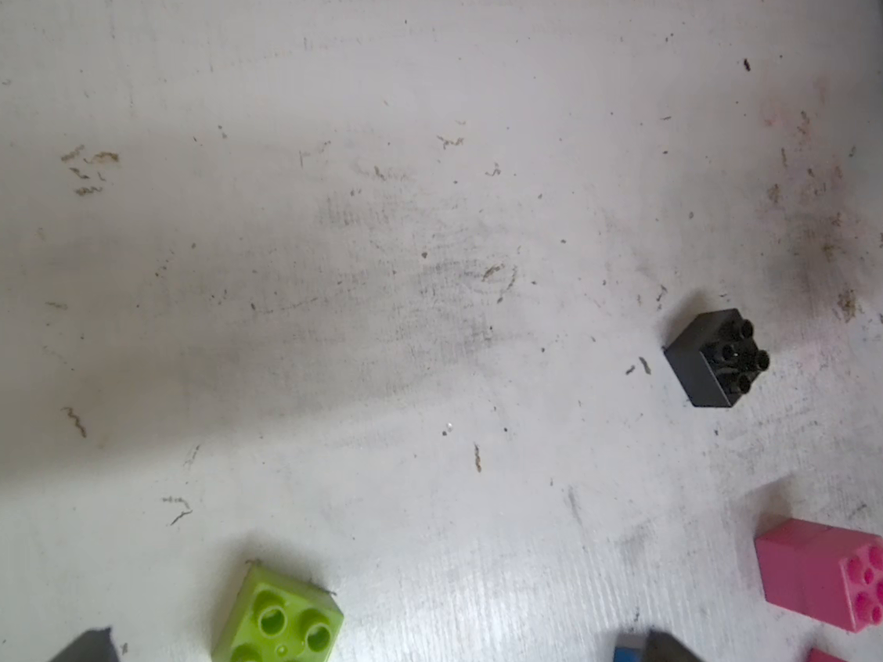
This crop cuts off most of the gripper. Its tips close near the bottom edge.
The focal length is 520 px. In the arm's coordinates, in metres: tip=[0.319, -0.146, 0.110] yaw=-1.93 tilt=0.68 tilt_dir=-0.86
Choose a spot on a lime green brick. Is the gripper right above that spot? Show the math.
Lime green brick: pixel (273, 649)
Going straight down, the gripper lands at: (278, 546)
Offset right in the image ≈ -0.004 m
Offset up in the image ≈ -0.025 m
Image right, in the arm's axes = (cos(yaw), sin(yaw)) = (cos(-1.93), sin(-1.93)) = (-0.352, -0.936)
Image up, in the arm's axes = (-sin(yaw), cos(yaw)) = (0.936, -0.352)
Move = offset right · image right + offset up · image up = -0.004 · (-0.352, -0.936) + (-0.025) · (0.936, -0.352) = (-0.022, 0.013) m
New position = tip + move = (0.319, -0.146) + (-0.022, 0.013) = (0.297, -0.133) m
Distance to move = √((-0.022)² + 0.013²) = 0.026 m
Lined up (within 0.02 m)? 0.026 ≥ 0.02, so no
